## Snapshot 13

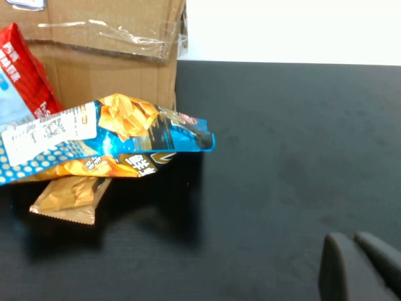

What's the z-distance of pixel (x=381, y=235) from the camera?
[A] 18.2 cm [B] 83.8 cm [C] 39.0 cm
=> C
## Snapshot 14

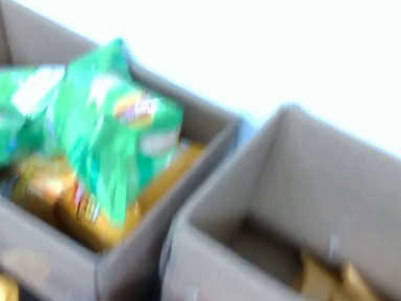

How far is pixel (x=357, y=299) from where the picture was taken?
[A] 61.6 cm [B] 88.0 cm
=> A
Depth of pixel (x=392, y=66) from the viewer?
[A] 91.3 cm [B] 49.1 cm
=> B
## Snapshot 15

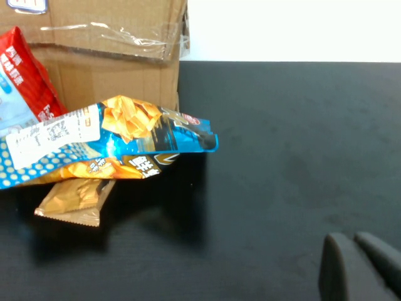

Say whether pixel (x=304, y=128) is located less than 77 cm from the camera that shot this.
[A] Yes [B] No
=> A
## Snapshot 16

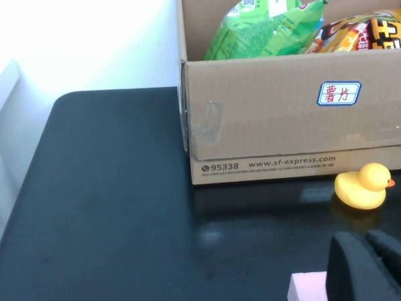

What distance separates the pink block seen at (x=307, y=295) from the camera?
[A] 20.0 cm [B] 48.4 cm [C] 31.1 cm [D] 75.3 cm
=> C
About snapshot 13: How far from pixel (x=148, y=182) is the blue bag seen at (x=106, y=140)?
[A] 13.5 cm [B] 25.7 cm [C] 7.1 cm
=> C
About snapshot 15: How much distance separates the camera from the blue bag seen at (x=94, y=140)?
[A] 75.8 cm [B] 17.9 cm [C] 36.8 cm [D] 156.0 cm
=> C
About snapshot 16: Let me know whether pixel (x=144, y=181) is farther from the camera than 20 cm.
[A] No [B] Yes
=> B
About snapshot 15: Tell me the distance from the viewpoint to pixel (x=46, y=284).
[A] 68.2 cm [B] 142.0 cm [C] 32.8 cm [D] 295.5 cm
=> C
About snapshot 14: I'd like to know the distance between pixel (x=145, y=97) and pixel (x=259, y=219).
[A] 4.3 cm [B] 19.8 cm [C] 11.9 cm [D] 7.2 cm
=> B
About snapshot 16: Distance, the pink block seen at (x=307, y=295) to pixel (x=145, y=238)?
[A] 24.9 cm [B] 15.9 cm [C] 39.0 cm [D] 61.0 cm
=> B
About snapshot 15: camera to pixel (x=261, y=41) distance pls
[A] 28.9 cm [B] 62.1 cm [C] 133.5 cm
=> B
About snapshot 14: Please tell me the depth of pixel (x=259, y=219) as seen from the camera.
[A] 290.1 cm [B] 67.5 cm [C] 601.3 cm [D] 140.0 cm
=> B
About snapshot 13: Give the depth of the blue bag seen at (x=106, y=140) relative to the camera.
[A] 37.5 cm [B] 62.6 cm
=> A
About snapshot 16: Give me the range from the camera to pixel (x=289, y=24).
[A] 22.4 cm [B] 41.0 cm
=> B
